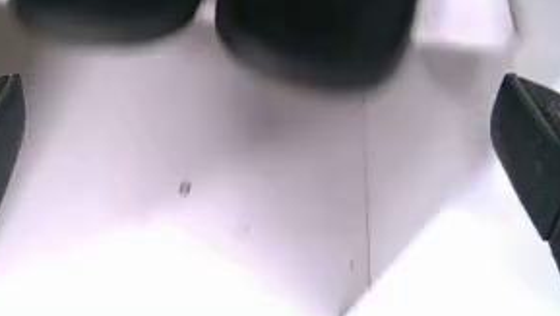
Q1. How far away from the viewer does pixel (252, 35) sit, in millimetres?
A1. Its depth is about 238 mm.

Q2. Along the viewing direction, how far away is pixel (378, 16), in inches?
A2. The camera is 9.5 in from pixel (378, 16).

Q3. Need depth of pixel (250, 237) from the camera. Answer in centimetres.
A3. Roughly 46.2 cm from the viewpoint.

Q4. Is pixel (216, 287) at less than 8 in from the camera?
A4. No.

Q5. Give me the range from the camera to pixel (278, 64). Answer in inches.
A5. The depth is 9.4 in.

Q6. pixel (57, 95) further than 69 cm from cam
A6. No.

